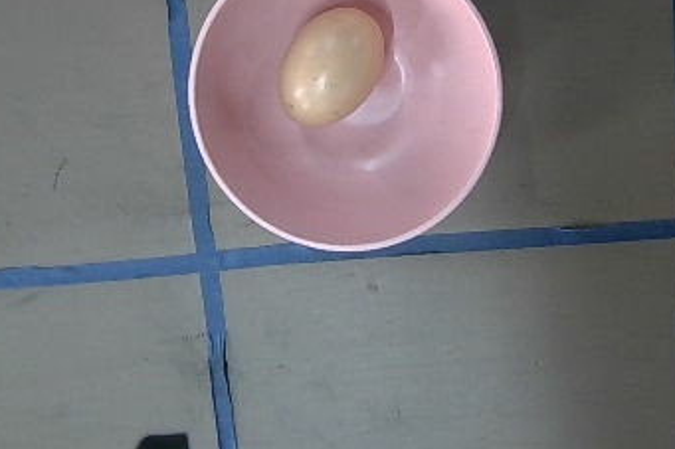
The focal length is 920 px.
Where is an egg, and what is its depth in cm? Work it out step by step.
Location: (331, 70)
Edges: (300, 123), (362, 13)
Size in pixels = √((362 − 300)² + (123 − 13)²) = 126 px
Real size ≈ 5.8 cm
Distance from the camera = focal length × real size / size in pixels = 920 × 5.8 / 126 = 42.3 cm
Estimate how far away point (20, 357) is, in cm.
47.3
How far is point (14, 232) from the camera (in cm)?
46.3
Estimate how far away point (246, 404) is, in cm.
47.0
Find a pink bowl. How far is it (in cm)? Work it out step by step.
Location: (367, 180)
Edges: (191, 93), (499, 93)
Size in pixels = 499 − 191 = 308 px
Real size ≈ 13.3 cm
Distance from the camera = focal length × real size / size in pixels = 920 × 13.3 / 308 = 39.7 cm
